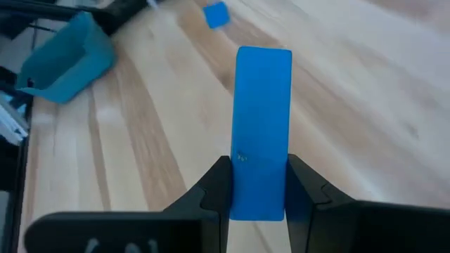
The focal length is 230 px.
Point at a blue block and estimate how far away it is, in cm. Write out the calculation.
Position in the image: (260, 136)
Edge pixels: (256, 220), (264, 48)
Span in pixels = √((264 − 256)² + (220 − 48)²) = 172 px
Actual span ≈ 7.6 cm
Depth = focal length × actual span / span in pixels = 230 × 7.6 / 172 = 10.2 cm
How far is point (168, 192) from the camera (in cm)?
22.9
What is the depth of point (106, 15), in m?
0.418
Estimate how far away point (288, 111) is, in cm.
10.0
